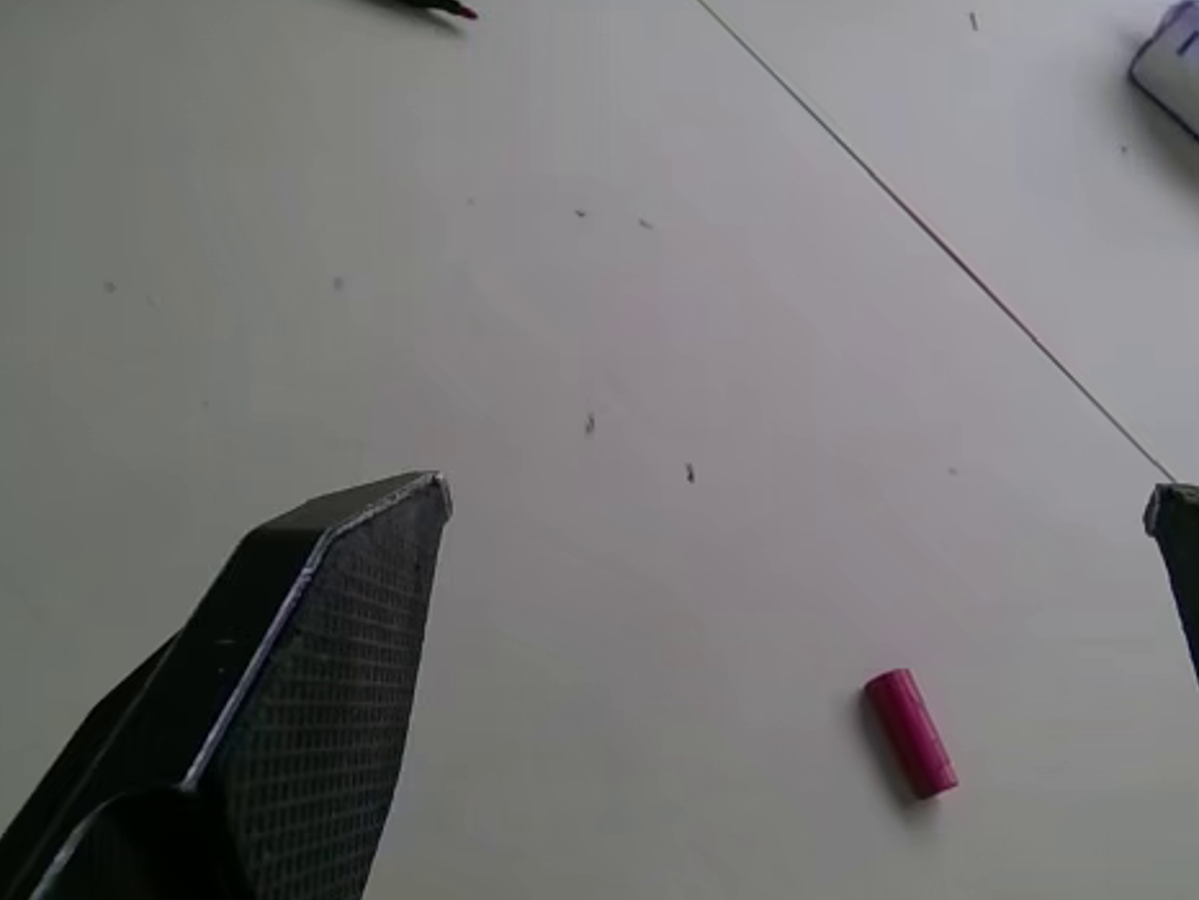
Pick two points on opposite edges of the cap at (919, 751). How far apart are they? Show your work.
Physical size ≈ 3.2 cm
Endpoints: (883, 675), (939, 794)
Apparent size = √((939 − 883)² + (794 − 675)²) = 132 px
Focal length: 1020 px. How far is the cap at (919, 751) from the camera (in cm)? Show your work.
Distance = focal length × physical size / apparent size = 1020 × 3.2 / 132 = 24.7 cm
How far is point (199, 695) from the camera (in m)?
0.062
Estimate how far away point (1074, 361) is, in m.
0.378
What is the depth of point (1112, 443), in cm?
37.9
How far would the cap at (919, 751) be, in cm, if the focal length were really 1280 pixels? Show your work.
Distance = focal length × physical size / apparent size = 1280 × 3.2 / 132 = 31.0 cm
